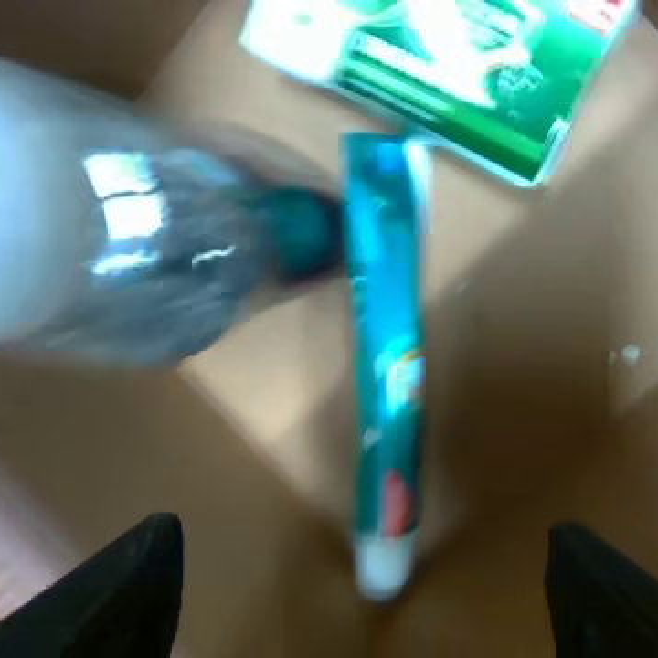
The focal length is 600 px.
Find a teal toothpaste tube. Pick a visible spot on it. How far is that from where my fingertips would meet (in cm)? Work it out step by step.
Where the fingertips would meet: at (363, 541), depth ~ 9.5 cm
Teal toothpaste tube: at (386, 348), depth ~ 17.0 cm
Forward = object depth - fingertip depth = 17.0 - 9.5 = 7.5 cm
Right of the fingertips ~ 0.6 cm
Down from the fingertips ~ -2.9 cm
Distance = sqrt(forward**2 + right**2 + down**2) = sqrt(7.5**2 + 0.6**2 + (-2.9)**2) = 8.1 cm
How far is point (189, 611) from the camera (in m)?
0.143
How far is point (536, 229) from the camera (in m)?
0.182
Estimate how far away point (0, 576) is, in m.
0.119
